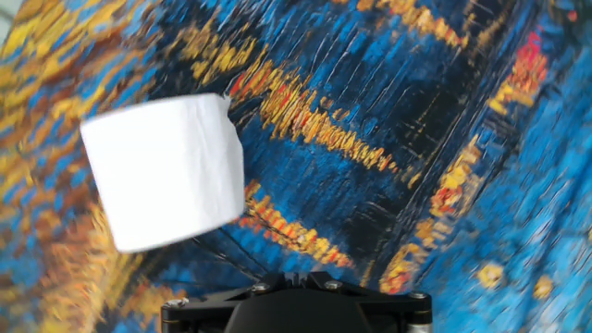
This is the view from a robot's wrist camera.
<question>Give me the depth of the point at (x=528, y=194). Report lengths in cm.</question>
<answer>42.7</answer>
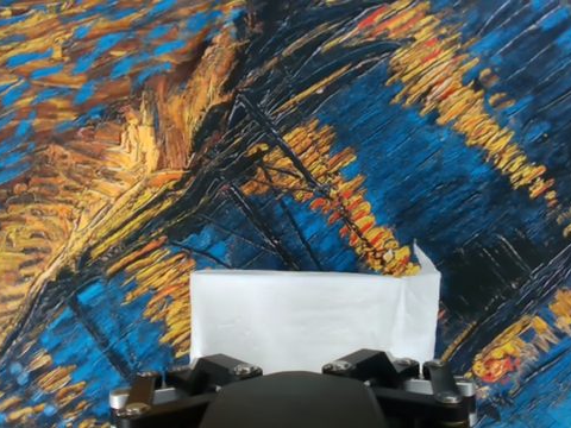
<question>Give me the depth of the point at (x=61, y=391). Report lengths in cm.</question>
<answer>40.1</answer>
